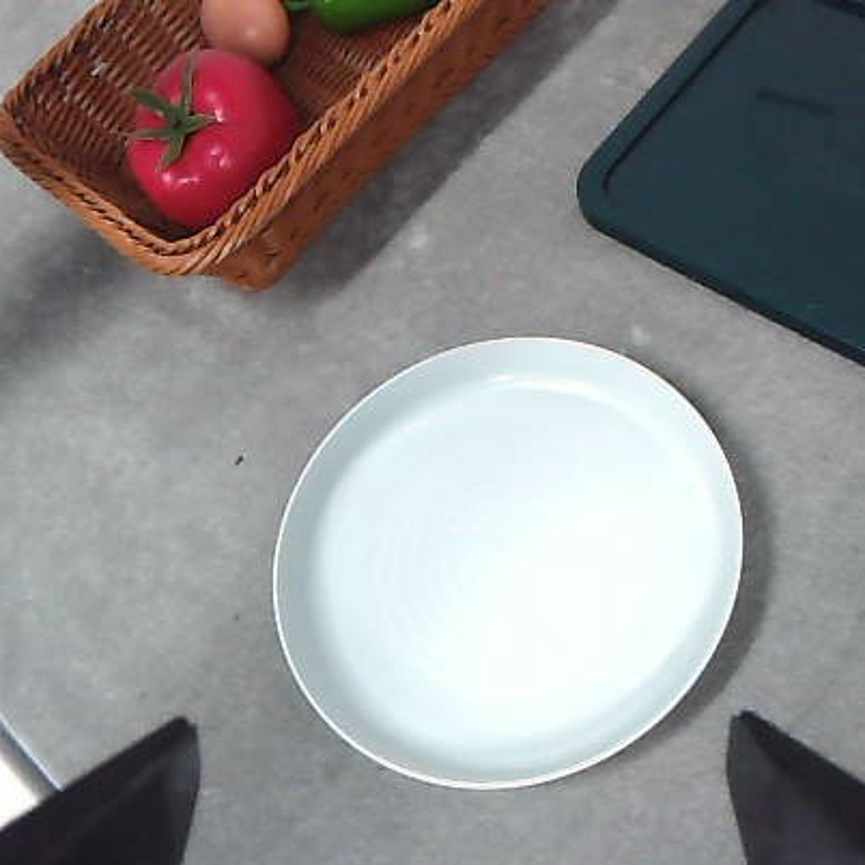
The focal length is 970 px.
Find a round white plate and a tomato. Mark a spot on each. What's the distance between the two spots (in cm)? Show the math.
Round white plate: at (511, 554), depth ≈ 38.6 cm
Tomato: at (218, 119), depth ≈ 45.4 cm
Difference in the image plane ≈ 24.0 cm
Depth difference = 45.4 - 38.6 = 6.8 cm
Total distance = √(difference in the image plane² + depth difference²) = √(24.0² + 6.8²) = 24.9 cm
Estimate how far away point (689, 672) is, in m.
0.337
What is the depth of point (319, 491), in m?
0.412
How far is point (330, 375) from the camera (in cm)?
45.4
